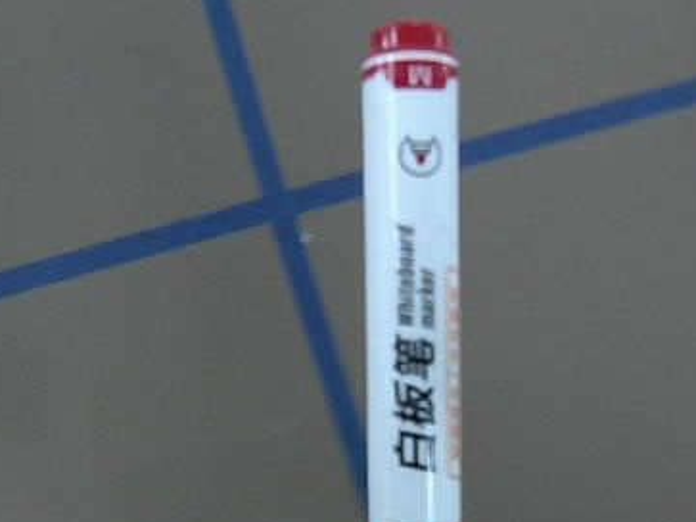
Let me know the depth of the spot at pixel (188, 119). Answer: around 0.34 meters
How far does the spot at pixel (361, 367) lie from the point of view of this shot? Answer: around 0.33 meters
the depth at the spot at pixel (664, 123)? Answer: around 0.34 meters
In this picture, how far from the camera is the spot at pixel (376, 94)? Answer: around 0.13 meters
Is the spot at pixel (204, 503) nearer than 0.7 meters to the camera or not? Yes or no? Answer: yes
Quick one: depth of the spot at pixel (244, 104)? Answer: around 0.34 meters
What's the camera's distance to the spot at pixel (361, 436)? Answer: around 0.33 meters
